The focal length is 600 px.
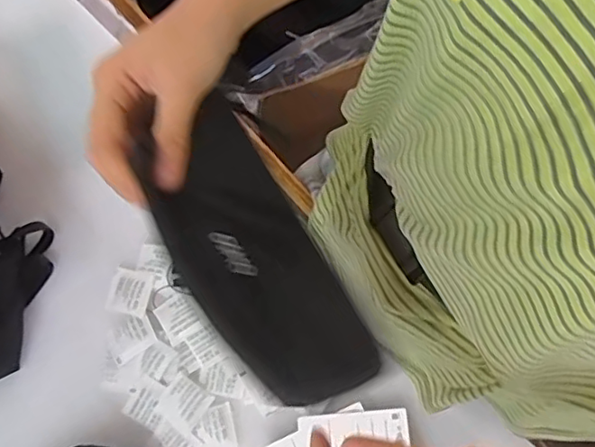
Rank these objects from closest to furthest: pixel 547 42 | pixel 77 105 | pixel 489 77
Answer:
pixel 547 42, pixel 489 77, pixel 77 105

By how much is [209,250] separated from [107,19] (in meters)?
0.421

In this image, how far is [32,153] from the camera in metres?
0.592

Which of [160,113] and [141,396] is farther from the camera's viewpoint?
[141,396]

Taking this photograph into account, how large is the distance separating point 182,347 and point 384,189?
0.239m

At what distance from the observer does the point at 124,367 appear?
0.529m

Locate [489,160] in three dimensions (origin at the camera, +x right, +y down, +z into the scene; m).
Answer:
(0.084, -0.028, 0.265)

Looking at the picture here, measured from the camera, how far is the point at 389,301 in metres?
0.405

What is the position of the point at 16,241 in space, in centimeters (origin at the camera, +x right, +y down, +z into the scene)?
(-25.8, 1.6, 55.2)

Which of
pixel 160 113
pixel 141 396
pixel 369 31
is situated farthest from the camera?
pixel 369 31

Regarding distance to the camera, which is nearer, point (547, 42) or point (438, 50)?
point (547, 42)

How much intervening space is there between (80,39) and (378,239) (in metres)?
0.421

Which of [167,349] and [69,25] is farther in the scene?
[69,25]

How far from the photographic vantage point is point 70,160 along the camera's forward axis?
1.926 feet

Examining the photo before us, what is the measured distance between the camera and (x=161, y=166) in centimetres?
33.2

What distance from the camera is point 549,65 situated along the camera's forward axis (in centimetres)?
21.4

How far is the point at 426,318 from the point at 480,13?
21.6 cm

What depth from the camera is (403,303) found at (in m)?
0.397

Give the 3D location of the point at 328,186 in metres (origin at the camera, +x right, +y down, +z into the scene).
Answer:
(0.026, -0.032, 0.509)

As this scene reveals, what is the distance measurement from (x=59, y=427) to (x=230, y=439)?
0.500 ft

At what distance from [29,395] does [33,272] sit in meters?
0.111

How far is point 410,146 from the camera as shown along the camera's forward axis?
0.336 meters

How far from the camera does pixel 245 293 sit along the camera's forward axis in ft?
1.125
